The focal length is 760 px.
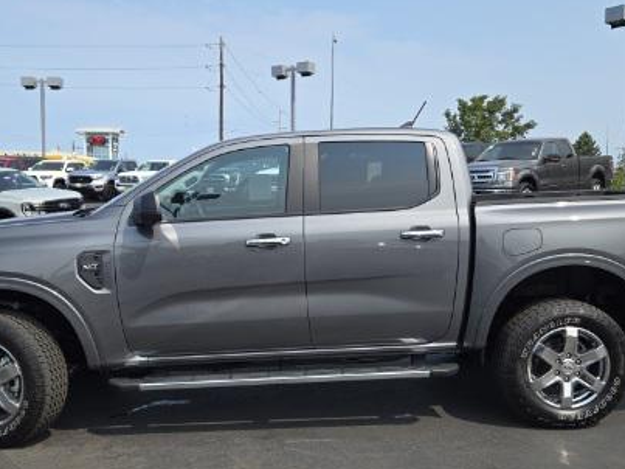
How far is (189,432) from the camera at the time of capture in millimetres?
4851

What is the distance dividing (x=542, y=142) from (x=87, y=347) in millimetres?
16425

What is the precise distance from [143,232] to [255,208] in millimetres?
688

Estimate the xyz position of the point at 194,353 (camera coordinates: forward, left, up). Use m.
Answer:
(4.63, 0.72, -0.73)

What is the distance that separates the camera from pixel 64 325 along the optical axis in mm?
4810

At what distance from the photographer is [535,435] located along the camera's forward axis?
15.3 ft

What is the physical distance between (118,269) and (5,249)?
696mm

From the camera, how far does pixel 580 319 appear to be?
15.3ft

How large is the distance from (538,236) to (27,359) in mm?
3163

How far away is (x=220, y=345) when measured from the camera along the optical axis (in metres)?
4.61

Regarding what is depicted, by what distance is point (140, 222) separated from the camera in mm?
4529

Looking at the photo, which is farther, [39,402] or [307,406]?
[307,406]

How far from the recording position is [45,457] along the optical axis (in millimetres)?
4485

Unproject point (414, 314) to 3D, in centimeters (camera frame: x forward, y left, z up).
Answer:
(466, -63, -49)

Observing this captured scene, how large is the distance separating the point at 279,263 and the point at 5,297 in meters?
1.72

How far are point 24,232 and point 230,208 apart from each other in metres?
1.27

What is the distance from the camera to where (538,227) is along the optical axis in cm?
466

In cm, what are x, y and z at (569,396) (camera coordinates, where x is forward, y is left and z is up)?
(469, -159, -100)

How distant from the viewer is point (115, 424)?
5.06 meters
